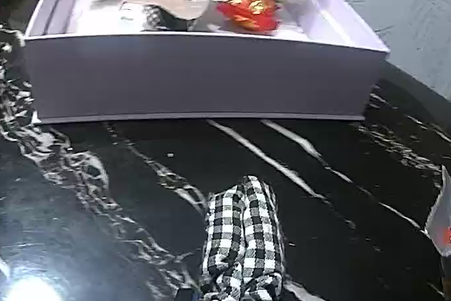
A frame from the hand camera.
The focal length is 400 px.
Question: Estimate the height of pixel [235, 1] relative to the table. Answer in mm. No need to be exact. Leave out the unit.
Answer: 29

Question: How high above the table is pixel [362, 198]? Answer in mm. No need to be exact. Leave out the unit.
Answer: 0

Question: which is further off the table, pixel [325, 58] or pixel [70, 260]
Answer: pixel [325, 58]

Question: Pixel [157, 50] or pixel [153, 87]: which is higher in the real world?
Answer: pixel [157, 50]

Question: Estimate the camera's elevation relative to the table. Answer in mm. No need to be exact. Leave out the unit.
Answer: 161

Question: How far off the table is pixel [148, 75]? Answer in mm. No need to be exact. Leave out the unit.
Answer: 32

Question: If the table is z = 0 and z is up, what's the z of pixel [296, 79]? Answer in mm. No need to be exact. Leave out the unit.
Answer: 32

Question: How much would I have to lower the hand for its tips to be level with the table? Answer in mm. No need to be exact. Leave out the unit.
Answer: 40

